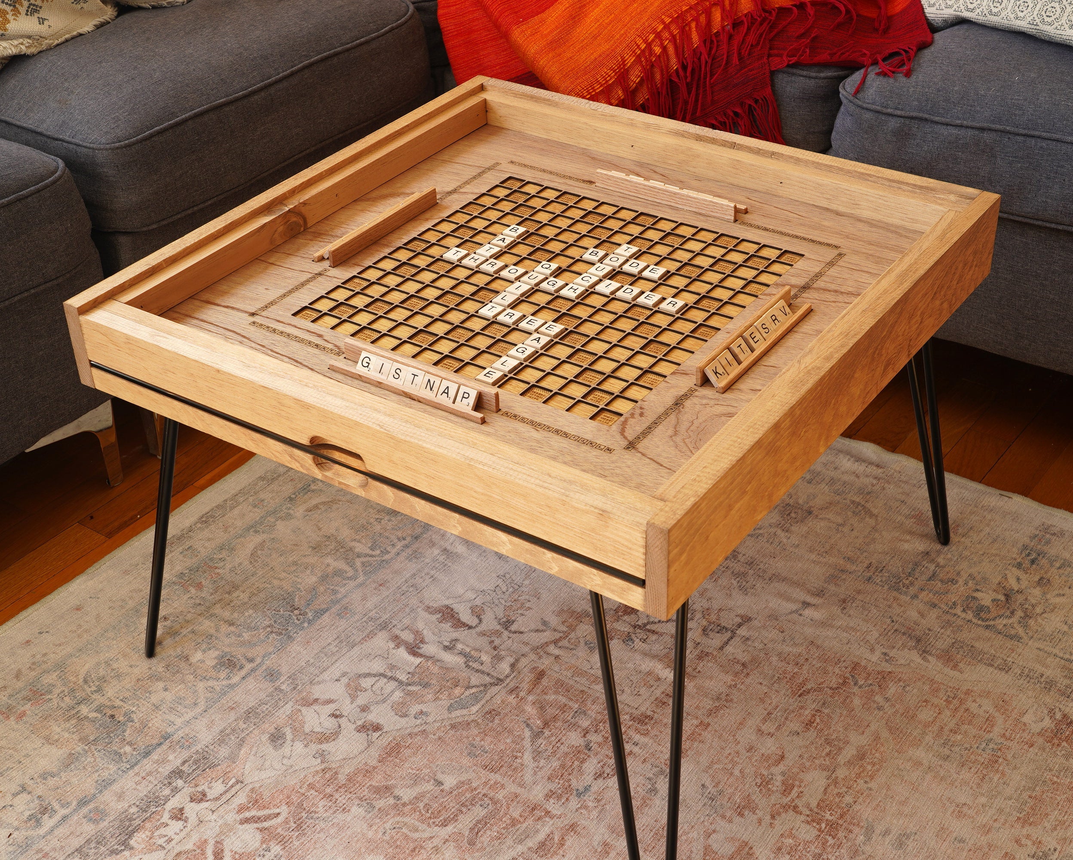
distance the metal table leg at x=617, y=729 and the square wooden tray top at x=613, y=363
About 0.32 m apart.
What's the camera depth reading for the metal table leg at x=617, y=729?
Somewhere near 1.41 m.
